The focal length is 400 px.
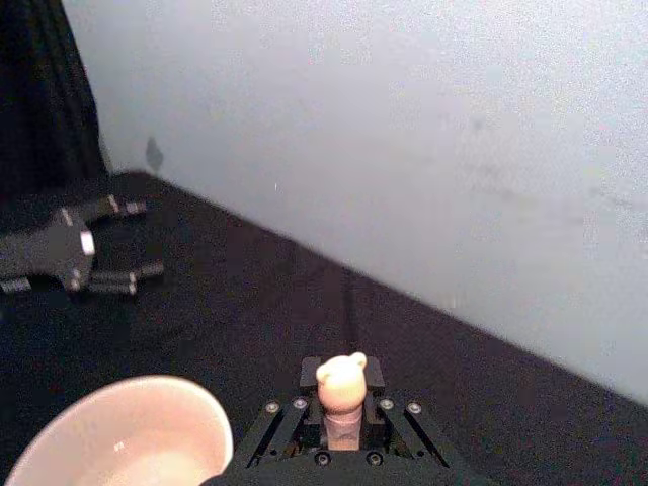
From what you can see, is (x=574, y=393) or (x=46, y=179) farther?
(x=46, y=179)

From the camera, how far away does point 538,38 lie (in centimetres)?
31.1

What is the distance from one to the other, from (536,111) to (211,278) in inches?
15.99

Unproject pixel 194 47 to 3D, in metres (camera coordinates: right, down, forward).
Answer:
(-0.182, -0.283, 0.571)

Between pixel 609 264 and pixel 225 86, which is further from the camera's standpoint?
pixel 225 86

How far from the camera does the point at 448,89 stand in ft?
1.219

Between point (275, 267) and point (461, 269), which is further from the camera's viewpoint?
point (275, 267)

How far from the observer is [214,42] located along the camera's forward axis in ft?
1.781

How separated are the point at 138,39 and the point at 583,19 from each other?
635mm

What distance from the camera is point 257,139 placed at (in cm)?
56.7

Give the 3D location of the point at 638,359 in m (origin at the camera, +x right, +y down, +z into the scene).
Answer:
(0.290, 0.107, 0.361)

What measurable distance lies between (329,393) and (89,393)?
1.090 ft

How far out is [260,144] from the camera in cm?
56.7

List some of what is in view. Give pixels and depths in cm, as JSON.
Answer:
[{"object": "spoon", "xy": [343, 398], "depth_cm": 13.6}]

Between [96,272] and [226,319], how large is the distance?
0.159 meters

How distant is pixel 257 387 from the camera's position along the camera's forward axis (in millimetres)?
379

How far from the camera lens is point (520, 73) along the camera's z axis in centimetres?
32.8

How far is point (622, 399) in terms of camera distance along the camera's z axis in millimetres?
369
